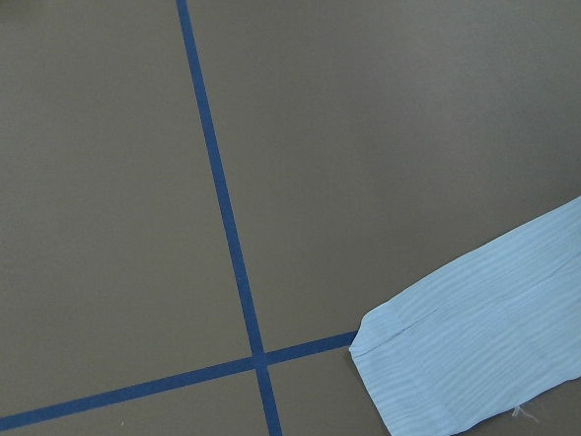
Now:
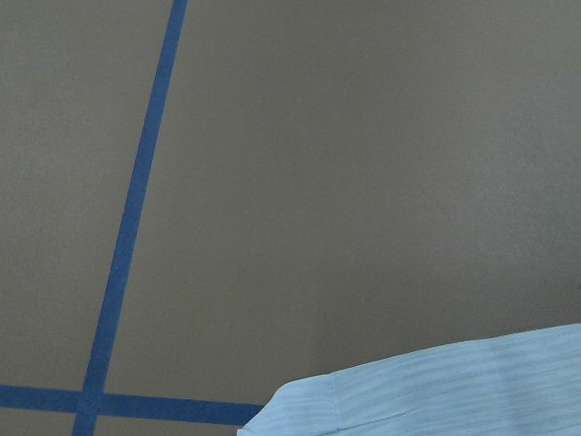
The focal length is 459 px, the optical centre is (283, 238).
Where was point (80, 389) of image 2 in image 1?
[250, 354]
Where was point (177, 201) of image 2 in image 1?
[258, 224]
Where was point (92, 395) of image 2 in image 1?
[259, 355]
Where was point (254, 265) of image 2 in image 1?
[322, 250]
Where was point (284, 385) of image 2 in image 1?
[365, 315]
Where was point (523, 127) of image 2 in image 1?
[464, 96]
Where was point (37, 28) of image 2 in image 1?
[104, 123]
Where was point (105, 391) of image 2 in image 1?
[265, 351]
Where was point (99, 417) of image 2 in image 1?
[268, 366]
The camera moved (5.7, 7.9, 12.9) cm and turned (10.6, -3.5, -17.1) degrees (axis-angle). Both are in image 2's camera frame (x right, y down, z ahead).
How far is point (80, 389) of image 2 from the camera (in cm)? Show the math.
Same point in image 1: (250, 354)
Lens distortion: small
Corrected for the turn = (250, 354) rotated by (-10.6, 3.5, 17.1) degrees = (229, 436)
Disparity in x = 229 − 80 = 149 px
Pixels from centre = 229 − 283 = -54 px
Depth = (focal length × move right − pixels from centre × move ahead) / disparity = (459 × 5.7 − (-54) × 12.9) / 149 = (2616.3 − (-696.6)) / 149 = 3312.9 / 149 = 22.2 cm
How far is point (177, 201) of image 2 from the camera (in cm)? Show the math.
Same point in image 1: (258, 224)
Lens distortion: small
Corrected for the turn = (258, 224) rotated by (-10.6, 3.5, 17.1) degrees = (278, 306)
Disparity in y = 306 − 201 = 105 px
Pixels from centre = 306 − 238 = 68 px
Depth = (focal length × move down − pixels from centre × move ahead) / disparity = (459 × 7.9 − 68 × 12.9) / 105 = (3626.1 − 877.2) / 105 = 2748.9 / 105 = 26.2 cm
